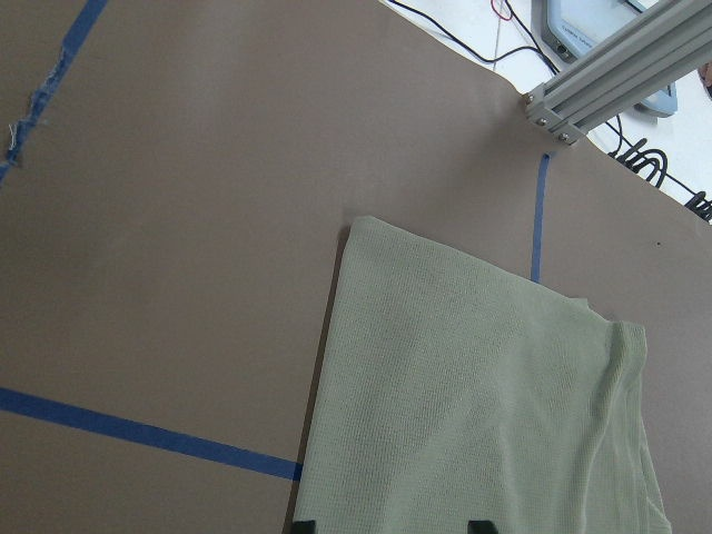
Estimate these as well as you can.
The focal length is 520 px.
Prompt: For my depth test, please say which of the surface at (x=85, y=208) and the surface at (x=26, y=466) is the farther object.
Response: surface at (x=85, y=208)

